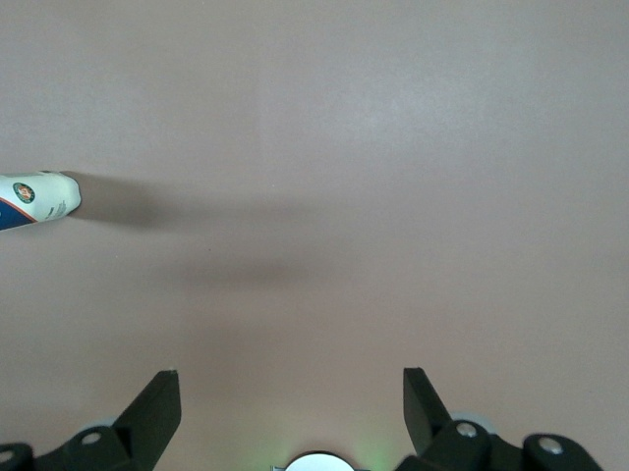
**Question:** How far back from the lens is pixel (39,32)?
A. 0.326 metres
B. 0.552 metres
**Answer:** B

**Question:** How far from the camera would you say pixel (519,163) is?
A. 0.887 metres
B. 0.569 metres
**Answer:** B

**Question:** What's the distance to pixel (230,260) from the camera position?
A. 0.331 metres
B. 0.625 metres
**Answer:** B

**Question:** Which is closer to where the photo was taken from, pixel (435,360) or pixel (582,152)?
A. pixel (435,360)
B. pixel (582,152)
**Answer:** B

**Question:** distance camera pixel (548,188)
A. 1.777 metres
B. 1.012 metres
C. 0.577 metres
**Answer:** C

**Question:** Say the depth of pixel (76,18).
A. 0.545 metres
B. 0.319 metres
**Answer:** A

**Question:** If you stretched a string from pixel (39,32) straight to pixel (76,18), how long would it be?
A. 0.040 metres
B. 0.060 metres
C. 0.089 metres
D. 0.133 metres
**Answer:** B

